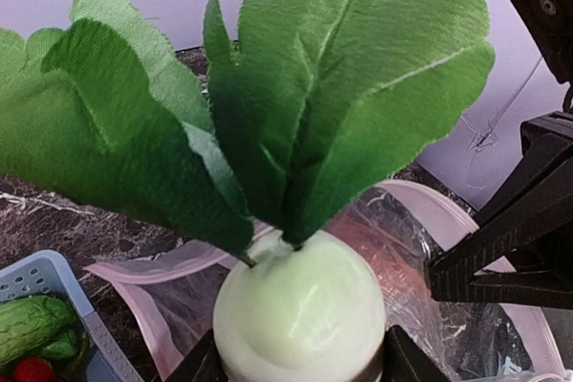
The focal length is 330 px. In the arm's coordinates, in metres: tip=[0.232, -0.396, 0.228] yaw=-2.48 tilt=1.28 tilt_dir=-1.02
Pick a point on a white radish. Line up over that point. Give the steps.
White radish: pixel (297, 317)
Going straight down, the gripper lands at: (305, 343)
Gap right in the picture ≈ -0.014 m
Gap up in the picture ≈ -0.005 m (measured parallel to the ground, though from here the point appears above the landing spot)
Picture right, in the arm's axes = (cos(yaw), sin(yaw)) = (cos(-2.48), sin(-2.48)) = (-0.789, -0.614)
Picture up, in the arm's axes = (-sin(yaw), cos(yaw)) = (0.614, -0.789)
Move = gap right * picture right + gap up * picture up = -0.014 * (-0.789, -0.614) + (-0.005) * (0.614, -0.789) = (0.008, 0.013) m
Goal = tip + move = (0.232, -0.396) + (0.008, 0.013) = (0.240, -0.383) m
Length of the move = sqrt(0.008^2 + 0.013^2) = 0.015 m
Lined up before the move (within 0.02 m)? 0.015 < 0.02, so yes
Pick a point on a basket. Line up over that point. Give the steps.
Basket: pixel (38, 276)
Going straight down, the gripper lands at: (305, 343)
Gap right in the picture ≈ -0.165 m
Gap up in the picture ≈ 0.055 m
Picture right, in the arm's axes = (cos(yaw), sin(yaw)) = (cos(-2.48), sin(-2.48)) = (-0.789, -0.614)
Picture up, in the arm's axes = (-sin(yaw), cos(yaw)) = (0.614, -0.789)
Move = gap right * picture right + gap up * picture up = -0.165 * (-0.789, -0.614) + 0.055 * (0.614, -0.789) = (0.164, 0.058) m
Goal = tip + move = (0.232, -0.396) + (0.164, 0.058) = (0.396, -0.338) m
Length of the move = sqrt(0.164^2 + 0.058^2) = 0.174 m
Lined up before the move (within 0.02 m)? 0.174 >= 0.02, so no
